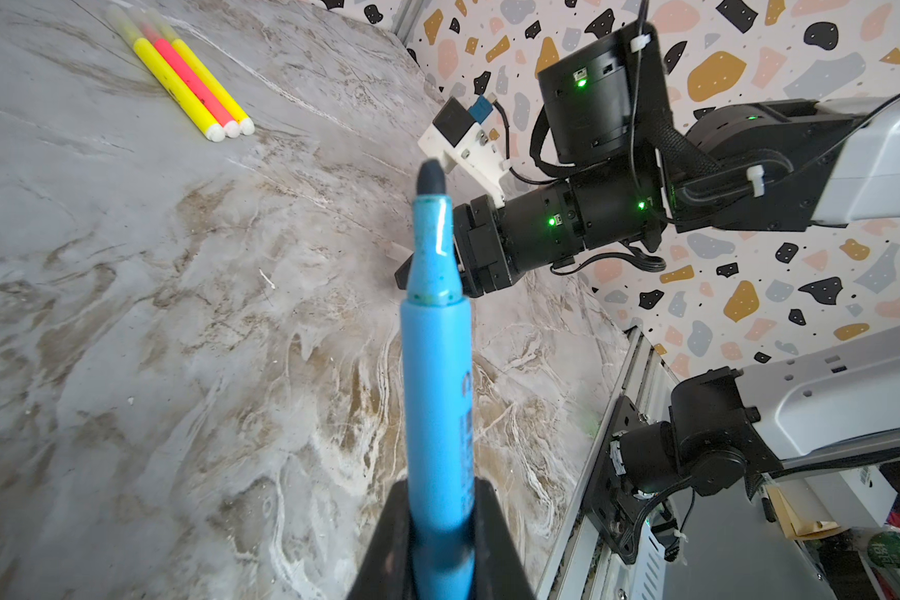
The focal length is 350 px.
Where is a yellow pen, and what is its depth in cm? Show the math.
Pixel: (176, 87)
Edges: (109, 8), (221, 140)
Size in the image = √((221 − 109)² + (140 − 8)²) = 173 px
Real size ≈ 14.1 cm
Depth = focal length × real size / size in the image = 350 × 14.1 / 173 = 28.5 cm
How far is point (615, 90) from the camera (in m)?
0.21
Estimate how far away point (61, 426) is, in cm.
17.0
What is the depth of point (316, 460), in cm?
22.9
